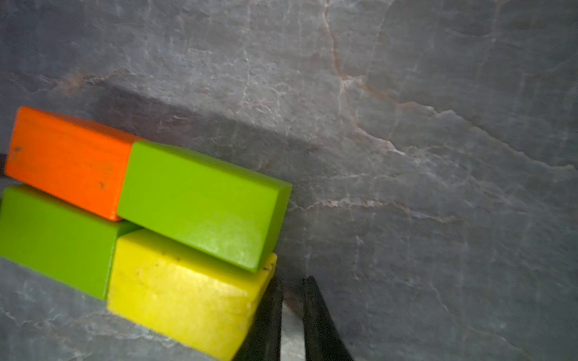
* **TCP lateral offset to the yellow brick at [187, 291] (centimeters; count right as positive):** -4
